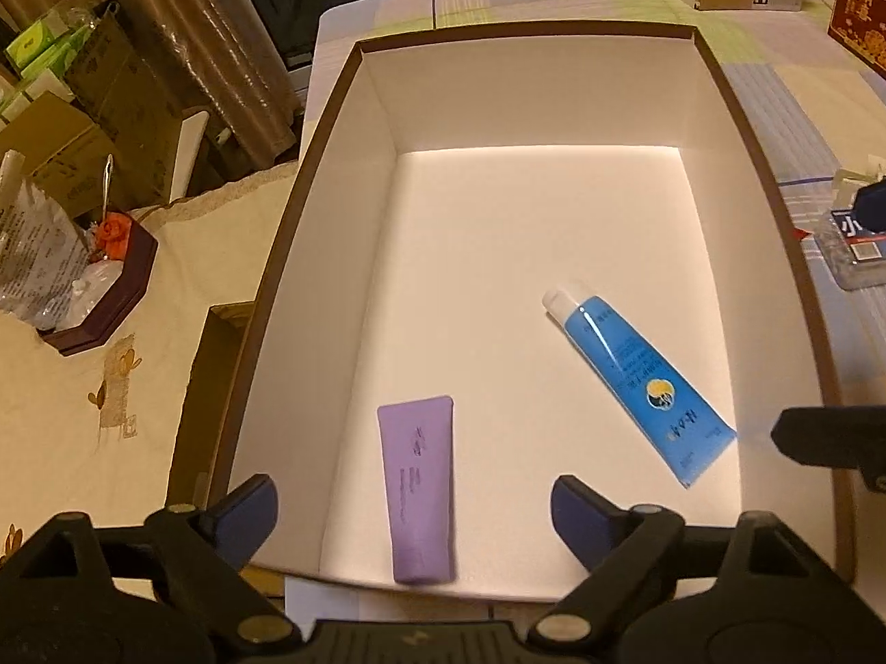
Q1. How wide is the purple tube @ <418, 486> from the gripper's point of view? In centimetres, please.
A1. approximately 3.7 cm

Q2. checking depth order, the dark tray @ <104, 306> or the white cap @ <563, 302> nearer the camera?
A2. the white cap

